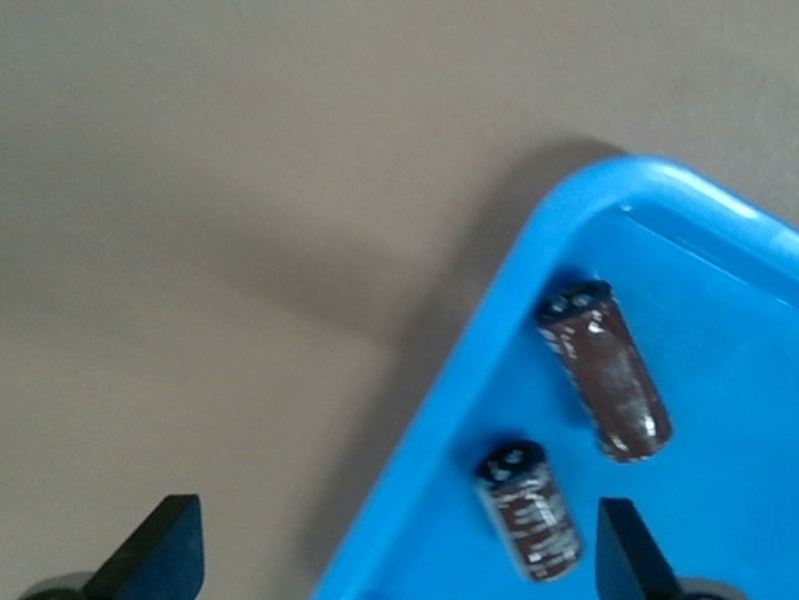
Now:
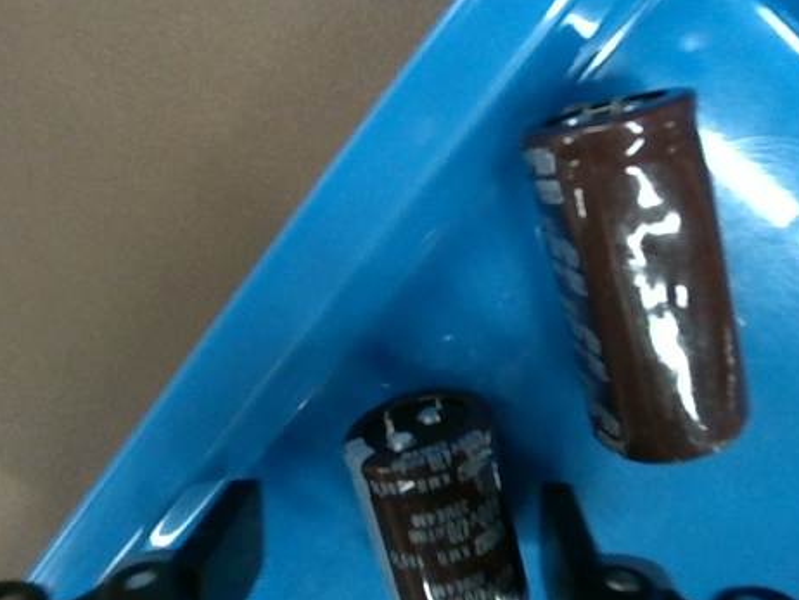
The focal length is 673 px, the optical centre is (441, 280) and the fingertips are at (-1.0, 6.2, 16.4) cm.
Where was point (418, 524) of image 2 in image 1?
[519, 515]
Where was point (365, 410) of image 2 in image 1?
[476, 461]
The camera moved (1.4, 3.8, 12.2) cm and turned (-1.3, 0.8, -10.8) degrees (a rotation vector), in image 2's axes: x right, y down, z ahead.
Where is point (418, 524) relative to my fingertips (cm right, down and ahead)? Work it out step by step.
In image 1: (519, 515)
Lens distortion: too large to triangulate
Estimated depth ~ 12.3 cm
Right of the camera = (x - centre x) * depth / focal length = (418 - 441) * 12.3 / 673 = -0.4 cm
Down from the camera = (y - centre y) * depth / focal length = (524 - 280) * 12.3 / 673 = 4.5 cm
Offset = (right, down, depth) - fingertips = (-0.4, 4.5, 12.3) - (-1.0, 6.2, 16.4) = (0.6, -1.7, -4.1) cm
Is that point where the fingertips would close? no
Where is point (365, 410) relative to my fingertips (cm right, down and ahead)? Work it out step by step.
In image 1: (476, 461)
Lens distortion: small
Without the rotation = (476, 461) rotated by (1.3, -0.8, 10.8) degrees = (434, 447)
Shift in x = 434 - 365 = 69 px
Pixels from centre = 434 - 441 = -7 px
Depth = (focal length * move right - pixels from centre * move ahead) / shift = (673 * 1.4 - (-7) * 12.2) / 69 = (942.2 - (-85.4)) / 69 = 1027.6 / 69 = 14.9 cm
Right of the camera = (x - centre x) * depth / focal length = (365 - 441) * 14.9 / 673 = -1.7 cm
Down from the camera = (y - centre y) * depth / focal length = (410 - 280) * 14.9 / 673 = 2.9 cm
Offset = (right, down, depth) - fingertips = (-1.7, 2.9, 14.9) - (-1.0, 6.2, 16.4) = (-0.7, -3.3, -1.5) cm
Is that point where the fingertips would close? no
